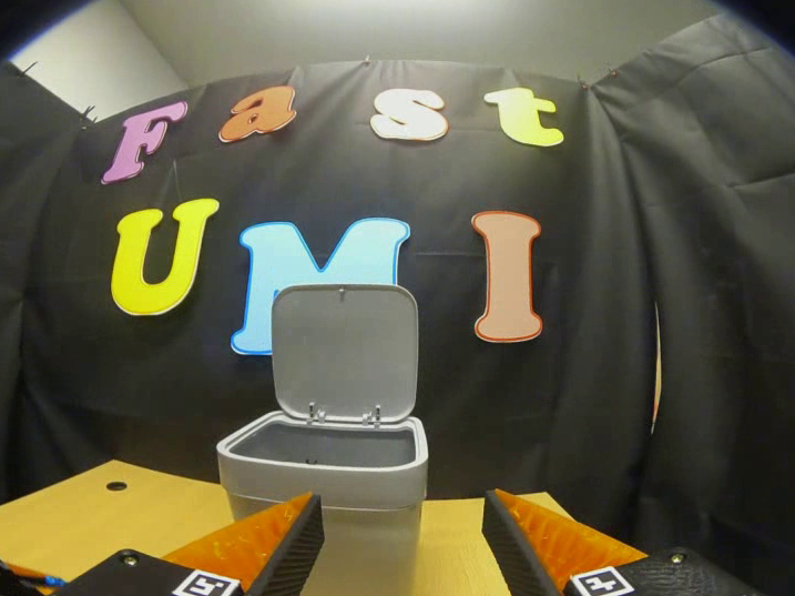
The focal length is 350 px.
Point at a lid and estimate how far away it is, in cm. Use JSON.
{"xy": [340, 323], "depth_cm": 43.0}
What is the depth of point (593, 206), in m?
0.665
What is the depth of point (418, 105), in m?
0.680
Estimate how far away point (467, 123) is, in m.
0.677
